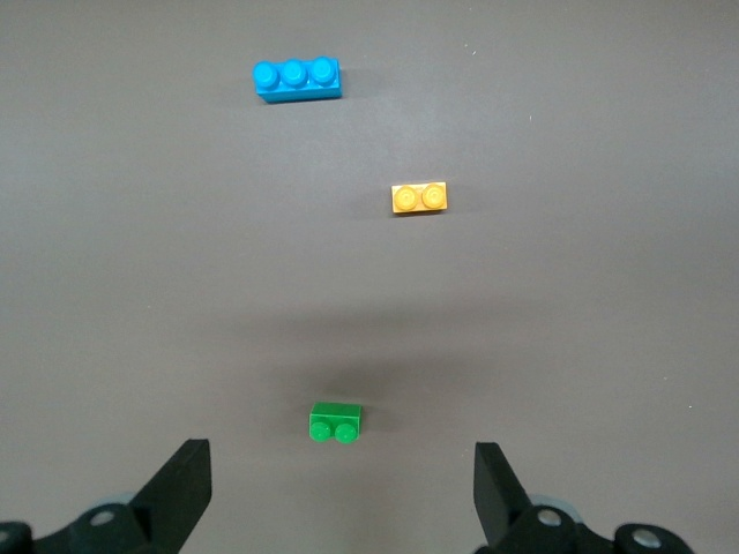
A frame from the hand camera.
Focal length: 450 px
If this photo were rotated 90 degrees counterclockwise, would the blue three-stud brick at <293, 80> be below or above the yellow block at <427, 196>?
below
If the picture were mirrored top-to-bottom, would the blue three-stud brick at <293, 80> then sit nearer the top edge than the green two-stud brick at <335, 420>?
no
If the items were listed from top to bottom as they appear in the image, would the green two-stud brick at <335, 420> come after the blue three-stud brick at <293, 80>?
yes
